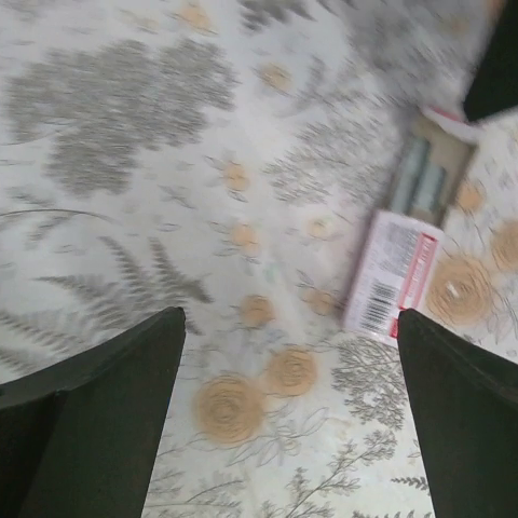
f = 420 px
The box at (398, 258): still ahead of the fingertips after they advance 200 millimeters in the direction they face? Write 1 for yes and 0 for no.
Answer: 0
How far do I shift left or right to line up with the box at (398, 258) (mm)?
Answer: right by 57
